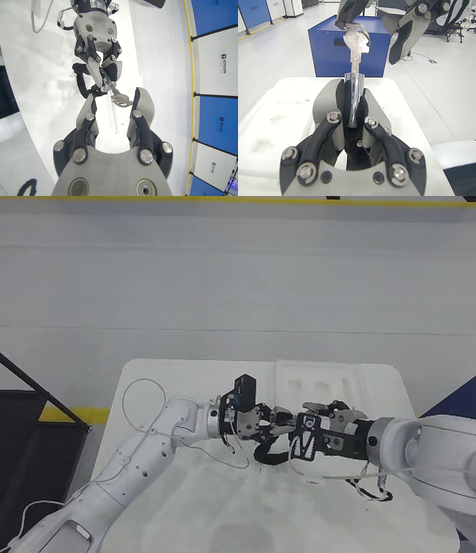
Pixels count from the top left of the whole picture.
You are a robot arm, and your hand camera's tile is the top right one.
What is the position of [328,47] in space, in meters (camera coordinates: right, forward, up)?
(-0.150, 0.613, 0.262)

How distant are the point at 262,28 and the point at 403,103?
5291 mm

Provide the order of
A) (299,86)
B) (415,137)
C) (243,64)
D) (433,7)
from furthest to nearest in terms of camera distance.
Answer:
(243,64) → (299,86) → (415,137) → (433,7)

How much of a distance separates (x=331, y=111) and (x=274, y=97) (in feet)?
1.572

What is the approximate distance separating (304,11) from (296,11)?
3.704 ft

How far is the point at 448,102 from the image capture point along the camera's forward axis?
58.64 inches

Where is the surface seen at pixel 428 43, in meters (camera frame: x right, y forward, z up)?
(1.926, 3.214, 1.463)

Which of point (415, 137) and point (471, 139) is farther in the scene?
point (471, 139)

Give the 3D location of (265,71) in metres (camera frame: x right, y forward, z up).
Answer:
(-1.404, 1.797, 0.416)

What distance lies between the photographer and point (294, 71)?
5.990ft

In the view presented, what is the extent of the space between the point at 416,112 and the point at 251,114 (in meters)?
1.385

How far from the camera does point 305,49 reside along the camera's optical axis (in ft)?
8.221

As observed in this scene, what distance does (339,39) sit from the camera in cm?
58.9

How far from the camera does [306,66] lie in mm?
1962

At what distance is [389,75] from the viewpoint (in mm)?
1912

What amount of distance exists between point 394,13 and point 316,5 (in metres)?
6.181

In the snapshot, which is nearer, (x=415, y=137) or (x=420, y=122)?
(x=415, y=137)

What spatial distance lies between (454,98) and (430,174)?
5.373 feet

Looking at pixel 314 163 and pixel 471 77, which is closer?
pixel 314 163

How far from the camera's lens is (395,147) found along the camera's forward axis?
7.2cm

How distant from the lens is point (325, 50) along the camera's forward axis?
0.626m

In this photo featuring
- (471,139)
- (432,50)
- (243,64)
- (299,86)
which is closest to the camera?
(299,86)

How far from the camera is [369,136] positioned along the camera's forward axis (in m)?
0.082
